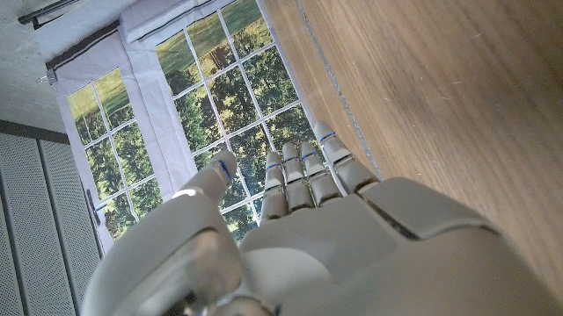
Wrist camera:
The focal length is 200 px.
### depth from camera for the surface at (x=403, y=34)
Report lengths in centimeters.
16 centimetres

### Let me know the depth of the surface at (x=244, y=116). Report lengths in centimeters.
62 centimetres

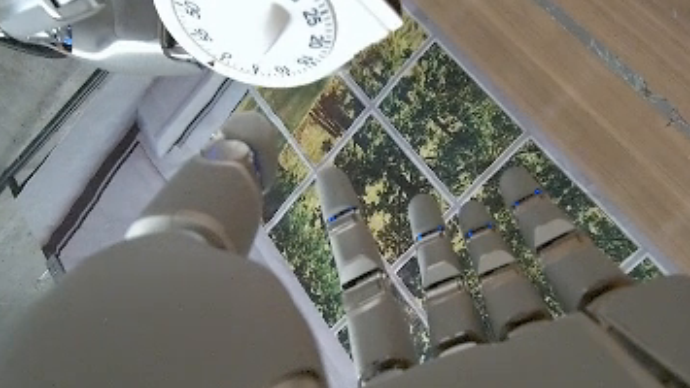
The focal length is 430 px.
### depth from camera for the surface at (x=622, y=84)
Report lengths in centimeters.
29 centimetres

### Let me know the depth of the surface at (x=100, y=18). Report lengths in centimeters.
27 centimetres

